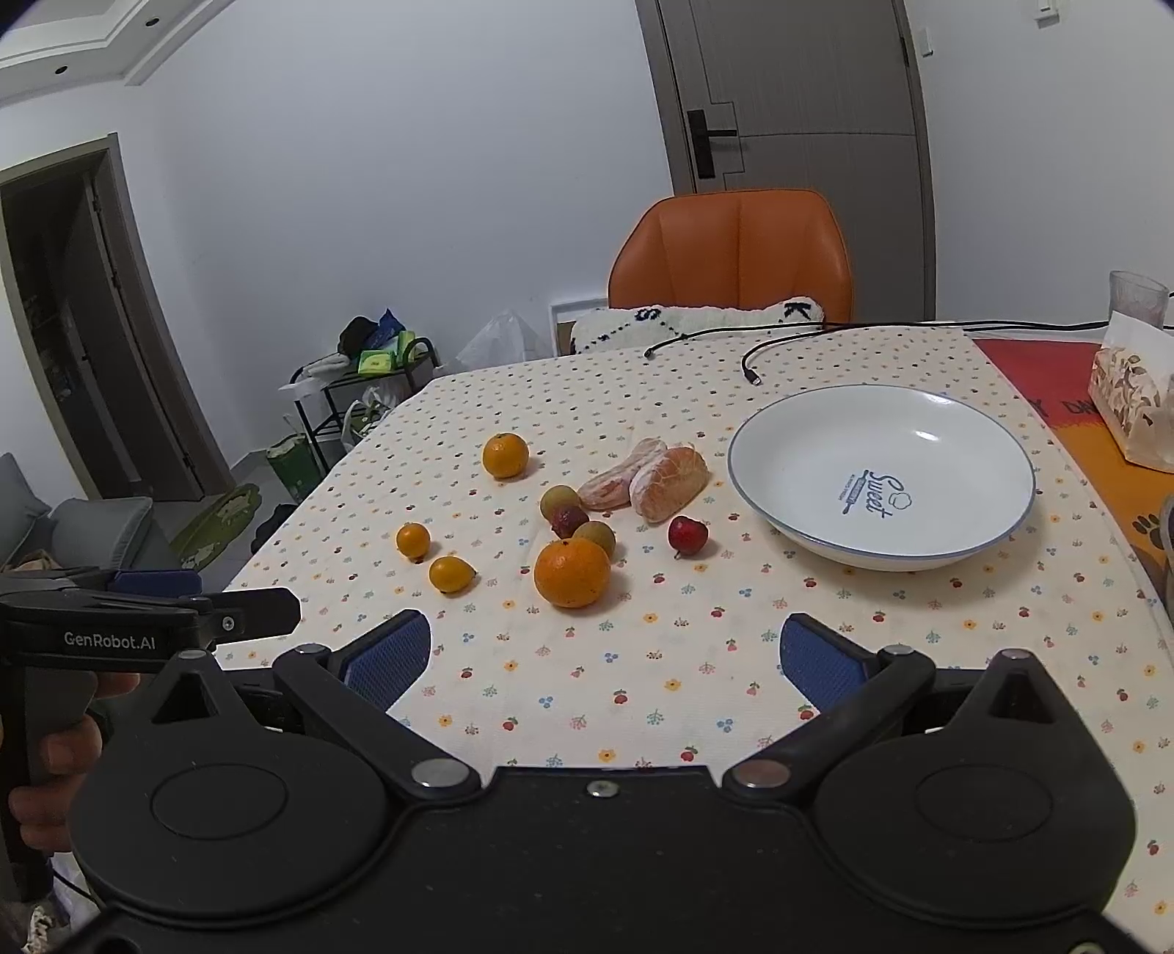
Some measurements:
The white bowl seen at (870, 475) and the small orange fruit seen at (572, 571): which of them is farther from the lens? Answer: The white bowl.
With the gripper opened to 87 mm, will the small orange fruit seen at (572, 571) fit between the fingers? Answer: Yes.
